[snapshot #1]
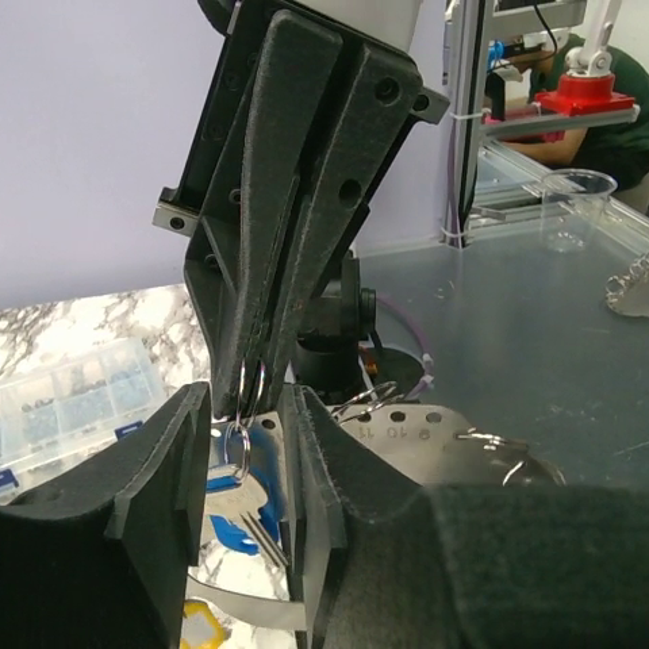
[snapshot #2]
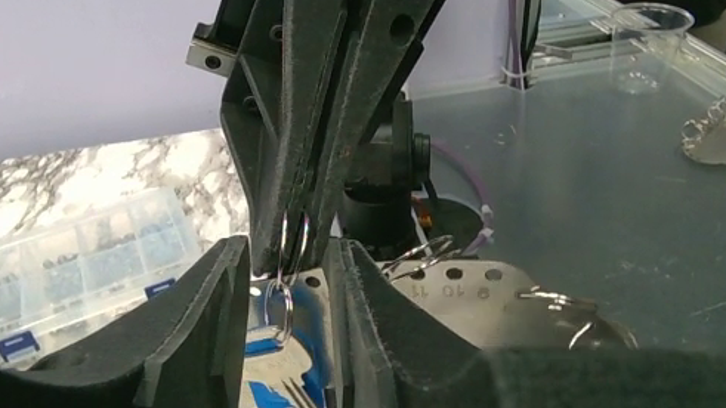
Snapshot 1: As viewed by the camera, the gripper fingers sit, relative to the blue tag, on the right.
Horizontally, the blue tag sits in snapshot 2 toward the left.
